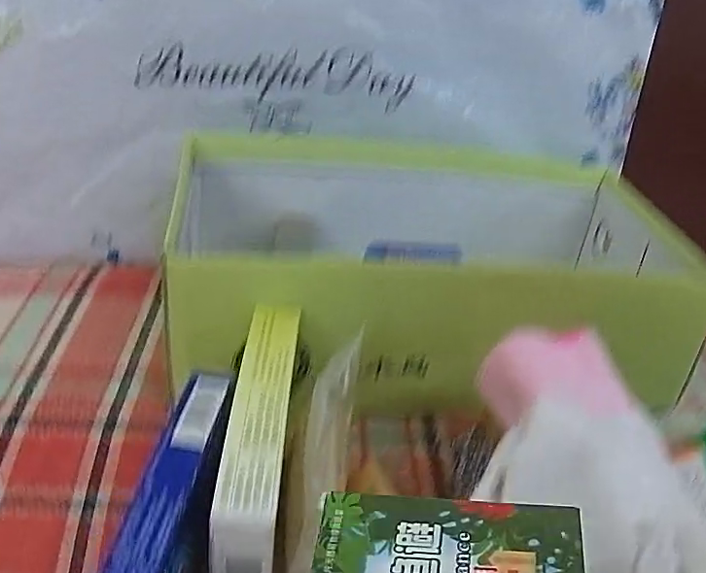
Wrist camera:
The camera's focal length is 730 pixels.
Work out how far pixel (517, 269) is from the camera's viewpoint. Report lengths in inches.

Roughly 12.8 inches from the viewpoint.

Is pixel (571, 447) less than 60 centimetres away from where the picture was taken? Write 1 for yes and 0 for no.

1

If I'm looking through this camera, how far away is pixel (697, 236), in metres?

Roughly 0.517 metres.

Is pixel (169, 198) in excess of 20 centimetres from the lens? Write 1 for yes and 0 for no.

1

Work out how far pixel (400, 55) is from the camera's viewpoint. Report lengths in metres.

Estimated at 0.443 metres.

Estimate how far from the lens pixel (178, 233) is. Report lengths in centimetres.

The camera is 31.9 centimetres from pixel (178, 233).

